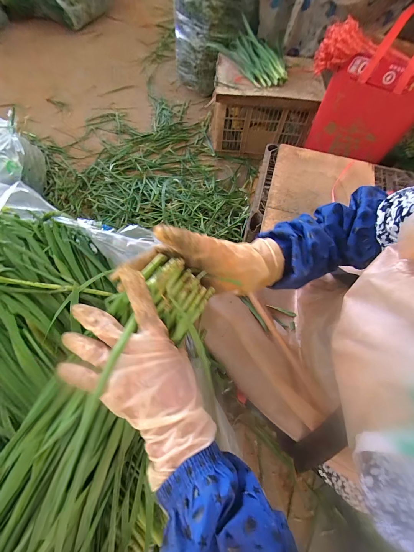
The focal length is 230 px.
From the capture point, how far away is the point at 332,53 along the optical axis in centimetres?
69.5

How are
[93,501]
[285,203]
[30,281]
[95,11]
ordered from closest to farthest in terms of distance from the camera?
1. [93,501]
2. [30,281]
3. [285,203]
4. [95,11]

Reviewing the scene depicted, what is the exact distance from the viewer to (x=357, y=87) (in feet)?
2.41

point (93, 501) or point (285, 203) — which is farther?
point (285, 203)

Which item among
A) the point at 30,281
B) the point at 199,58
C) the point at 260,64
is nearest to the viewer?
the point at 30,281

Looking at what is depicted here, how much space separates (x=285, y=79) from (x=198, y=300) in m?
1.08

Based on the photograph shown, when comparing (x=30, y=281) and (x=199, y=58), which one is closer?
(x=30, y=281)

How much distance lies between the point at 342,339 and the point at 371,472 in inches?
4.67

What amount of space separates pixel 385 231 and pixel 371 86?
762 mm

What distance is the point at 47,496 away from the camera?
216mm

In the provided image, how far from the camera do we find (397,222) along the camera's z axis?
0.27m

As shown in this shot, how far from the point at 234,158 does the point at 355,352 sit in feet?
3.72

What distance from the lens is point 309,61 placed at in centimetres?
100.1

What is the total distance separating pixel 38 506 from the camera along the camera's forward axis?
0.21 metres

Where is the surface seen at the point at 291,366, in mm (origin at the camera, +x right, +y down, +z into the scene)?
(123, 133, 332)

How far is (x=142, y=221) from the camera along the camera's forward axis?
0.89m

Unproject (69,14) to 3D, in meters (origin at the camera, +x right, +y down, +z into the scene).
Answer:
(-0.937, -1.776, 1.540)

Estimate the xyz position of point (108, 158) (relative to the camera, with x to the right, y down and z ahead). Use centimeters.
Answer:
(-47.5, -56.6, 109.4)

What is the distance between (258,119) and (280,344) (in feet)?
3.35

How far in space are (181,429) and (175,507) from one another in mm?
51

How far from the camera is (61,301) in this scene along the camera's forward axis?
1.050 ft

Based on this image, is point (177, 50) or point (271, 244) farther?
point (177, 50)

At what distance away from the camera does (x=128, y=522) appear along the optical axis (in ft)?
0.84
